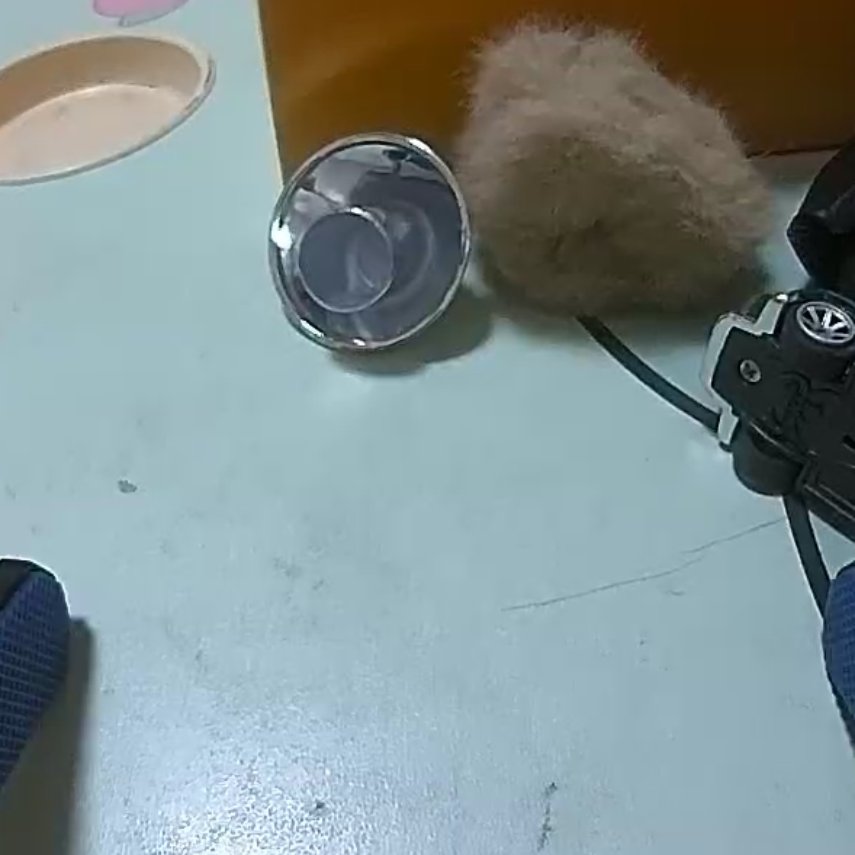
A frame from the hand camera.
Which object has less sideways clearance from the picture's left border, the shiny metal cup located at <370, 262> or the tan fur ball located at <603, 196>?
the shiny metal cup
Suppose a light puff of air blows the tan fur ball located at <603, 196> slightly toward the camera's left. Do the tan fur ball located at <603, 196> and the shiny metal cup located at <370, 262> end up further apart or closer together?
closer together
